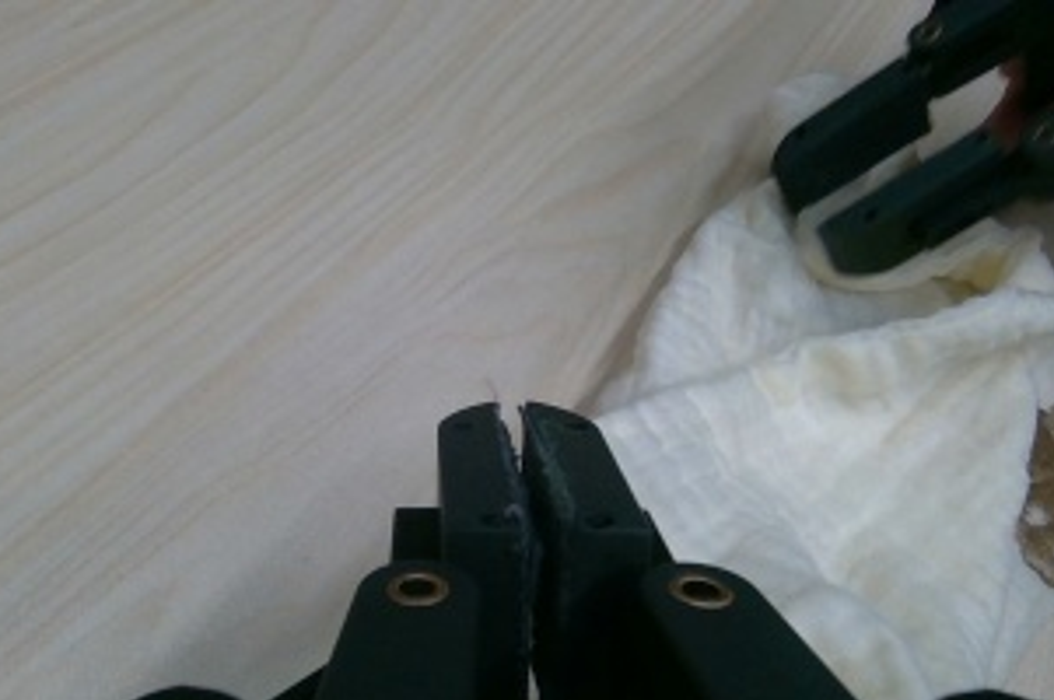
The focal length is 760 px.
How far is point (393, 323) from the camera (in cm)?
19.8
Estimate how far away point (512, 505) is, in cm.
8.4
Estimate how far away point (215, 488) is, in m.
0.170
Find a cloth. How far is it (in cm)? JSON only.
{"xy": [817, 418], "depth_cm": 18.5}
